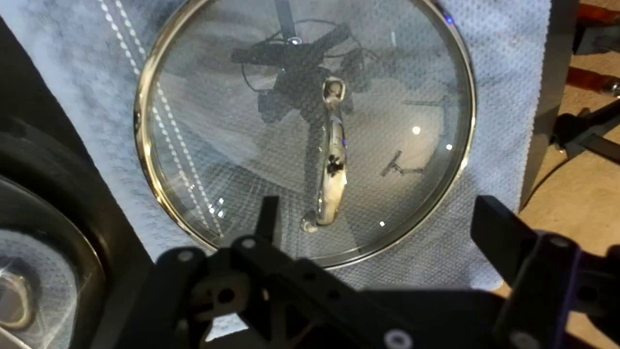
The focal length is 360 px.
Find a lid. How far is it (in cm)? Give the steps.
Pixel: (276, 75)
Endpoints: (136, 133), (471, 133)
Span in the image = 471 - 136 = 335 px
Physical span ≈ 24.4 cm
Depth = focal length × physical span / span in the image = 360 × 24.4 / 335 = 26.2 cm
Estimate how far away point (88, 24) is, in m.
0.213
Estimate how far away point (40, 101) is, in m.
0.233
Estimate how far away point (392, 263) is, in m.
0.343
